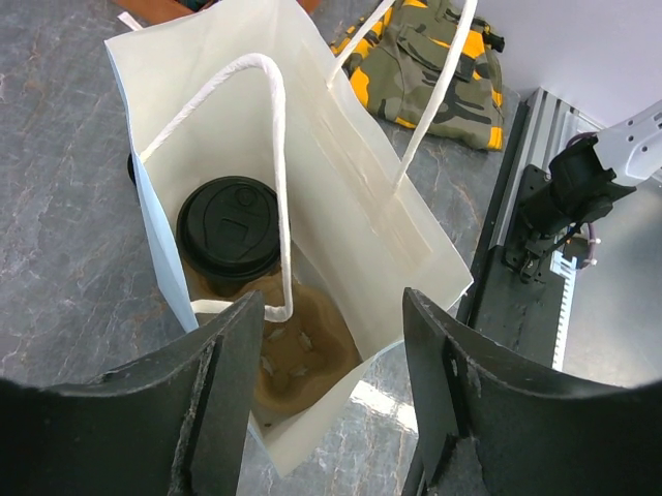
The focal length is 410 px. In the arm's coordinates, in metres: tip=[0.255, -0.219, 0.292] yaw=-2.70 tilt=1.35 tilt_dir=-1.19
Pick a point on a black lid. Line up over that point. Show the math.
Black lid: pixel (229, 242)
Spot straight below the gripper: (267, 389)
Offset right in the image ~ -0.044 m
Offset up in the image ~ 0.091 m
Image right, in the arm's axes = (cos(yaw), sin(yaw)) = (cos(-2.70), sin(-2.70)) = (-0.904, -0.427)
Image up, in the arm's axes = (-sin(yaw), cos(yaw)) = (0.427, -0.904)
Move = offset right * image right + offset up * image up = -0.044 * (-0.904, -0.427) + 0.091 * (0.427, -0.904) = (0.079, -0.063) m
New position = tip + move = (0.255, -0.219) + (0.079, -0.063) = (0.334, -0.282) m
Distance to move = sqrt(0.079**2 + (-0.063)**2) = 0.101 m
Lined up before moving (within 0.02 m)? 0.101 >= 0.02, so no
